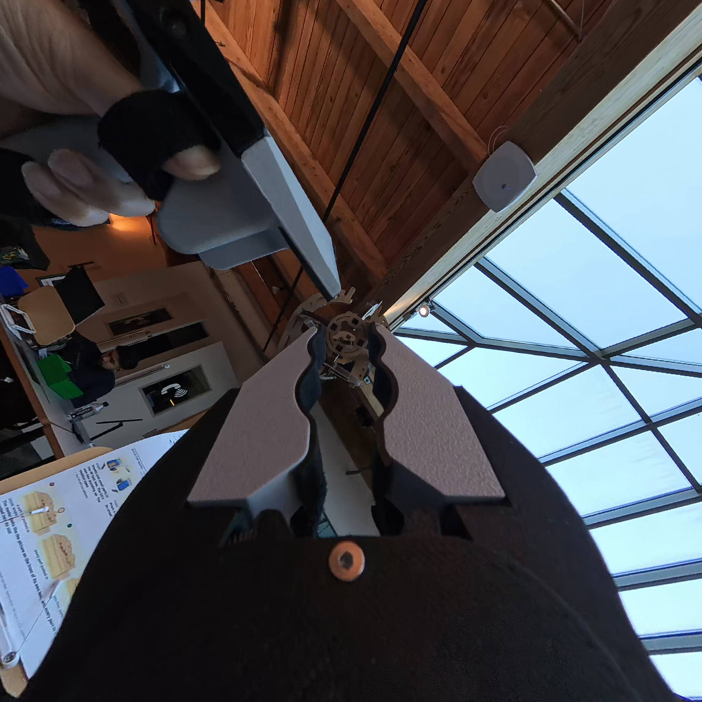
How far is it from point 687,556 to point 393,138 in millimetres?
5289

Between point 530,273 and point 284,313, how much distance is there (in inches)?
138.25

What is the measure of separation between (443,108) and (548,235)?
4.824ft

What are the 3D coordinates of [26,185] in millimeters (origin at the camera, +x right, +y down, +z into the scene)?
(-135, -69, 125)

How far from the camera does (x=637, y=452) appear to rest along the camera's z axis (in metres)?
3.338

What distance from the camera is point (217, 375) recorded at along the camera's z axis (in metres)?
4.723

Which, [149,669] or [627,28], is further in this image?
[627,28]

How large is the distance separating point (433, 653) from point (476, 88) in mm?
2640

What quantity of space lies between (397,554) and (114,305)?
594.9 centimetres

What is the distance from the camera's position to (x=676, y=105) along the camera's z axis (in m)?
1.804

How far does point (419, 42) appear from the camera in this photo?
203.4 centimetres

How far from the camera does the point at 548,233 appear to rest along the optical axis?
2632 millimetres

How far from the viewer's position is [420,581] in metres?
0.048

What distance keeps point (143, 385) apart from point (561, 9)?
5220 mm

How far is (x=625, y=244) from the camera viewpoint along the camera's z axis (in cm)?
245.7

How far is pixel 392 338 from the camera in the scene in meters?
0.119

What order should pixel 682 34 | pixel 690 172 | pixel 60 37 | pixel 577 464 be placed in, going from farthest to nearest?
pixel 577 464 > pixel 690 172 > pixel 682 34 > pixel 60 37

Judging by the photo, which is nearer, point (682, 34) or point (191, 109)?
point (191, 109)

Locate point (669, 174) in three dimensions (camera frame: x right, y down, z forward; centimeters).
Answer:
(215.9, -119.5, 203.7)

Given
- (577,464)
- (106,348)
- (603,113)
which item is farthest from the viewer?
(106,348)

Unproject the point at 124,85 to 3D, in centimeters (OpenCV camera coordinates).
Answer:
(-7.8, -9.2, 10.4)

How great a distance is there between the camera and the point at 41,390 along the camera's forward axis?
1.633 m

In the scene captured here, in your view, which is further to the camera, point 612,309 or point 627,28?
point 612,309
